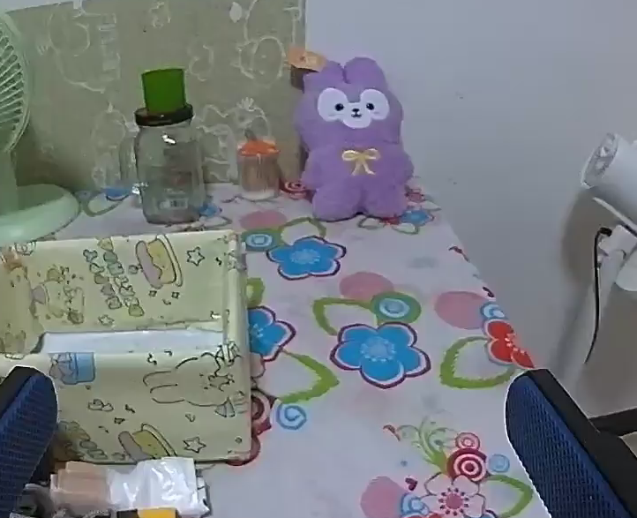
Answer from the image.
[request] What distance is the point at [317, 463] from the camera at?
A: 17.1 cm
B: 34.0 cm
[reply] B
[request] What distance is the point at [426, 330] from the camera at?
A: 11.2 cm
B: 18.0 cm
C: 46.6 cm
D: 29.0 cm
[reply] C
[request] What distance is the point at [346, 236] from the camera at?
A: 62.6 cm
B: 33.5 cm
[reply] A
